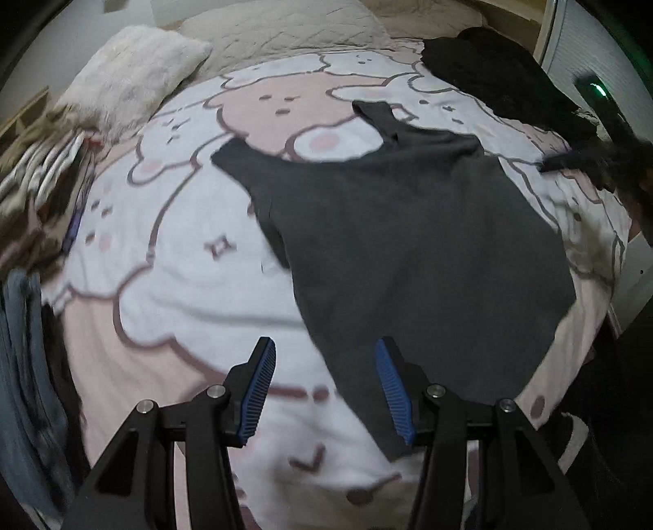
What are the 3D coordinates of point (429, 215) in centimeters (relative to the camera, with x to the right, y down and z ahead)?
(10.7, -6.5, 23.3)

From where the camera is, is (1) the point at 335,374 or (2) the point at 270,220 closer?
(1) the point at 335,374

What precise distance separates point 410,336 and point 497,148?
14.17 inches

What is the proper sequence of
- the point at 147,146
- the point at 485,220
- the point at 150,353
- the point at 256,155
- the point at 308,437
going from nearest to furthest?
1. the point at 308,437
2. the point at 150,353
3. the point at 485,220
4. the point at 256,155
5. the point at 147,146

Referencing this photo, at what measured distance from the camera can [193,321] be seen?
19.9 centimetres

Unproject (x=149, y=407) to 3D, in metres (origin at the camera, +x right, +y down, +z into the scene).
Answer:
(-0.059, 0.043, 0.063)

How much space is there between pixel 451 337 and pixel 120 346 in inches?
11.98

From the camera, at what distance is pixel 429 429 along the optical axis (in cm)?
6.2

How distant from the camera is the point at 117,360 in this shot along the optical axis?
0.581 ft

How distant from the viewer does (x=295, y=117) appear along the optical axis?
332mm

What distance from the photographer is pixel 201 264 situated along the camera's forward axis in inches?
8.86

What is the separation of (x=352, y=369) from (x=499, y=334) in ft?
0.437

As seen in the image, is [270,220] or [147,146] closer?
[270,220]

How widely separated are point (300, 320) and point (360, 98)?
40.3cm

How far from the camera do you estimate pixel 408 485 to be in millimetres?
135

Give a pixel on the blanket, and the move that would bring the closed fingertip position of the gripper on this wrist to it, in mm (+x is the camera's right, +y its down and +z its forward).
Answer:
[184,265], offset (-139, -50, 95)

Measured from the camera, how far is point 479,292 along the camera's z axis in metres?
0.195

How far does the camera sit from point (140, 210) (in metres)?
0.270
